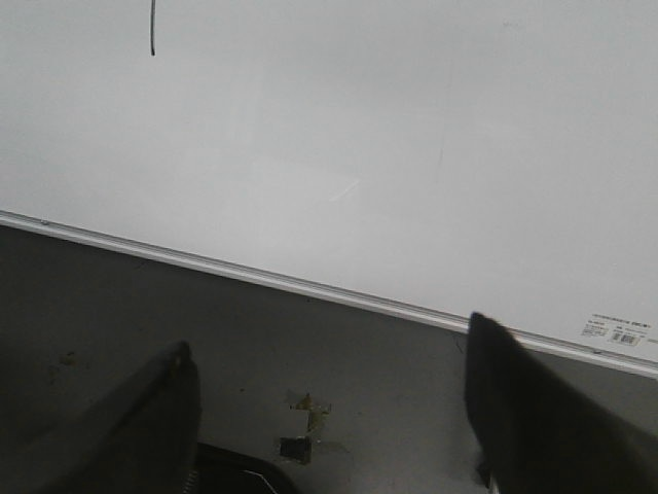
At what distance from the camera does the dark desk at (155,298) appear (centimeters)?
115.9
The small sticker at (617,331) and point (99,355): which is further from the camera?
point (99,355)
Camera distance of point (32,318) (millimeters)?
1145
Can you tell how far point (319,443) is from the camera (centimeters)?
106.5
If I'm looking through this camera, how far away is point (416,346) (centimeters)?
112.8
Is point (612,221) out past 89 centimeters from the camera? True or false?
False.
